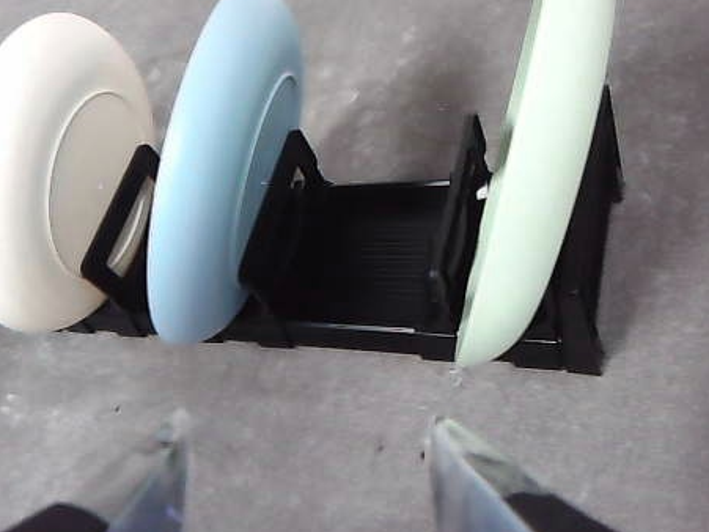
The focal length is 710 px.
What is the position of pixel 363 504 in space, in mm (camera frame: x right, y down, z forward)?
(5, 123, 362)

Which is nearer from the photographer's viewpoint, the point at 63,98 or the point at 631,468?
the point at 631,468

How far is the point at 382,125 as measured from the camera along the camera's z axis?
1.679ft

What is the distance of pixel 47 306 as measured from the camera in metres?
0.414

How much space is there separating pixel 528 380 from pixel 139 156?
0.959 feet

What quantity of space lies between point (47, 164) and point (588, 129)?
28.5cm

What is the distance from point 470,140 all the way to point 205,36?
0.478 ft

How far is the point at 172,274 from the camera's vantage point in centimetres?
31.7

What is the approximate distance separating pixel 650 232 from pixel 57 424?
389mm

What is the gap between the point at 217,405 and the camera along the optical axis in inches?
16.98

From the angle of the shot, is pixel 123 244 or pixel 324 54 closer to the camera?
pixel 123 244

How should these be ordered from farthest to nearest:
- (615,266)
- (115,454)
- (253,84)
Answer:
(115,454) > (615,266) > (253,84)

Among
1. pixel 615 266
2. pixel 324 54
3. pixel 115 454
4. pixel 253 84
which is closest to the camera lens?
pixel 253 84

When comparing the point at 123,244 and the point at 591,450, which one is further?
the point at 123,244

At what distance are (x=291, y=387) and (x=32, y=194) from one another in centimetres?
18.2

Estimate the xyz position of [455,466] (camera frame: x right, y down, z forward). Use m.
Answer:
(0.016, 0.033, 0.115)

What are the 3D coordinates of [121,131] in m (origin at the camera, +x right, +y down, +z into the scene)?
(-0.151, -0.087, 0.457)

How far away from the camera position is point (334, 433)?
1.283ft

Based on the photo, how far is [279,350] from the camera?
437 mm

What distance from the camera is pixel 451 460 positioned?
0.382 feet

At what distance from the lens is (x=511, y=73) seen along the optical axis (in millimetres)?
491

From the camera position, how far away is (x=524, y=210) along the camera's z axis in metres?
0.240

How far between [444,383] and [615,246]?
117mm
